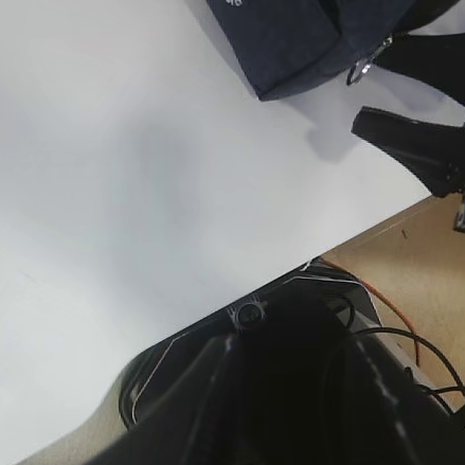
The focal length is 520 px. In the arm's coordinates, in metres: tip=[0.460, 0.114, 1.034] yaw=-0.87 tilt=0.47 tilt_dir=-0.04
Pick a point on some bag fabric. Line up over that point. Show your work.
Bag fabric: at (292, 45)
Going straight down, the gripper lands at: (168, 271)
Offset right in the image: about 0.065 m
Offset up in the image: about 0.142 m
Image right, in the arm's axes = (cos(yaw), sin(yaw)) = (cos(-0.87), sin(-0.87)) = (0.645, -0.764)
Image up, in the arm's axes = (-sin(yaw), cos(yaw)) = (0.764, 0.645)
Move = offset right * image right + offset up * image up = 0.065 * (0.645, -0.764) + 0.142 * (0.764, 0.645) = (0.150, 0.042) m
Goal = tip + move = (0.460, 0.114) + (0.150, 0.042) = (0.610, 0.156) m
Length of the move = sqrt(0.150^2 + 0.042^2) = 0.156 m
Lined up already (within 0.02 m)? 0.156 >= 0.02, so no
